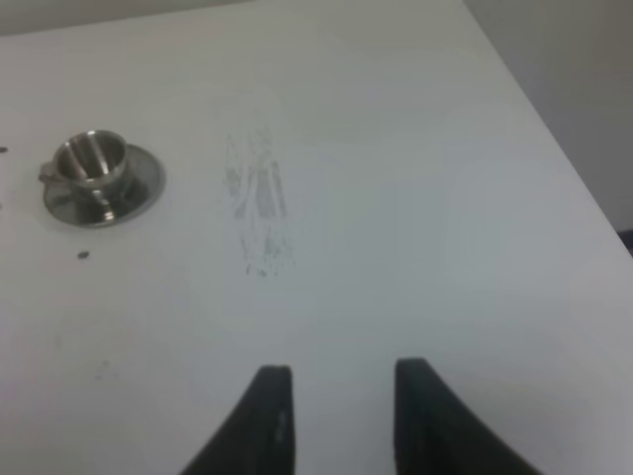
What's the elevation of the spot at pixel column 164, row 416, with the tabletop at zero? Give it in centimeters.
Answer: 0.0 cm.
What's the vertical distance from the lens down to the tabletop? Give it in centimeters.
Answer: 34.5 cm.
